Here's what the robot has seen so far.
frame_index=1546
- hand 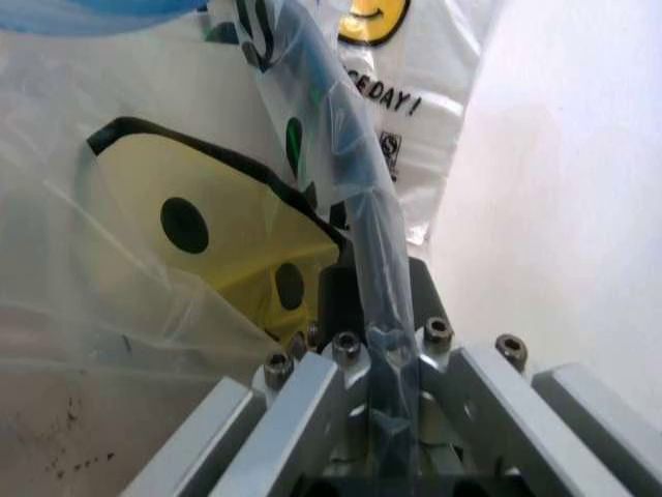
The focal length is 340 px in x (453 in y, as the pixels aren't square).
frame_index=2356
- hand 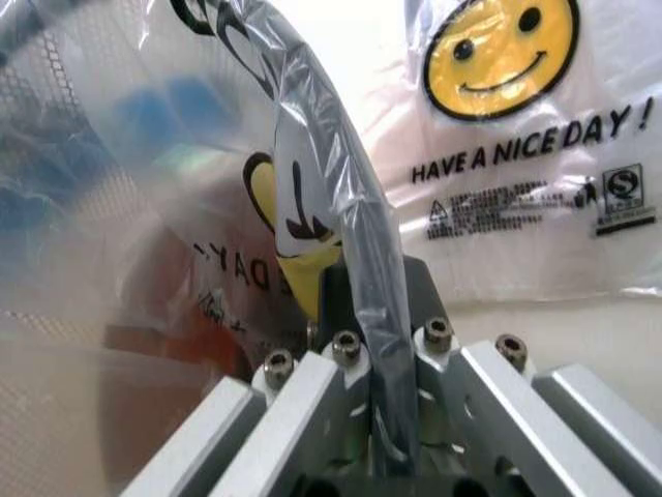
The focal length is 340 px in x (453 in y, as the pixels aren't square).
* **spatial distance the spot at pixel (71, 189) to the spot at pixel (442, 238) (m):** 0.332
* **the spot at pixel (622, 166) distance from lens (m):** 0.262
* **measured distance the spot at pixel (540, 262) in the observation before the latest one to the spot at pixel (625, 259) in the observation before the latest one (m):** 0.083
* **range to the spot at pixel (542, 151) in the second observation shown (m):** 0.295
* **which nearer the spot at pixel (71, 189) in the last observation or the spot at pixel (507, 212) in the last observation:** spot at pixel (71, 189) in the last observation
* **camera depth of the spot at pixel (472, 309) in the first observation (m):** 0.425
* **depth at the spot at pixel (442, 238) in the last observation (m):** 0.376
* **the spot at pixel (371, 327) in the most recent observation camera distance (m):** 0.092
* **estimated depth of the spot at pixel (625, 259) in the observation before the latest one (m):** 0.365
